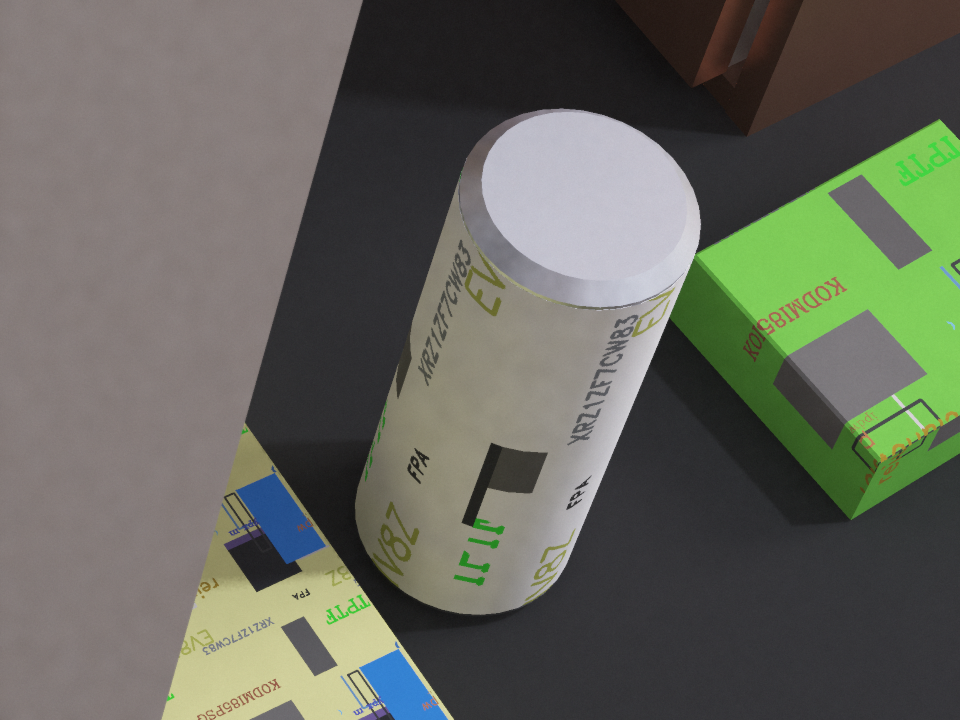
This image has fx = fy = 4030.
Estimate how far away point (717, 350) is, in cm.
100.4
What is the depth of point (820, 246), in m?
1.004
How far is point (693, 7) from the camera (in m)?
1.031
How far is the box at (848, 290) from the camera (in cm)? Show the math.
True size ~ 7.6 cm
Edges: (797, 198), (944, 462)
Size in the image = sqrt((944 - 797)**2 + (462 - 198)**2) = 302 px
Distance = focal length * true size / size in the image = 4030 * 7.6 / 302 = 101.4 cm
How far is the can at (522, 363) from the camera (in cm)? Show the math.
True size ~ 5.2 cm
Edges: (412, 323), (632, 403)
Size in the image = sqrt((632 - 412)**2 + (403 - 323)**2) = 234 px
Distance = focal length * true size / size in the image = 4030 * 5.2 / 234 = 89.6 cm
